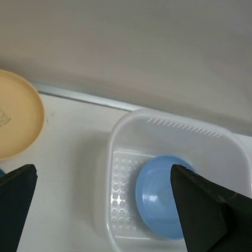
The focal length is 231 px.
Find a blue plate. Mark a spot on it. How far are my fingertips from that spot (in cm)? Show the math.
Where the fingertips would meet: at (106, 169), depth ≈ 14.9 cm
Blue plate: at (164, 196), depth ≈ 56.7 cm
Forward = object depth - fingertip depth = 56.7 - 14.9 = 41.8 cm
Right of the fingertips ≈ 12.6 cm
Down from the fingertips ≈ 11.3 cm
Distance = √(forward² + right² + down²) = √(41.8² + 12.6² + 11.3²) = 45.1 cm
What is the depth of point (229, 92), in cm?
56.3
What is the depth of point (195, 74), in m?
0.499
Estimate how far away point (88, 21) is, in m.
0.373
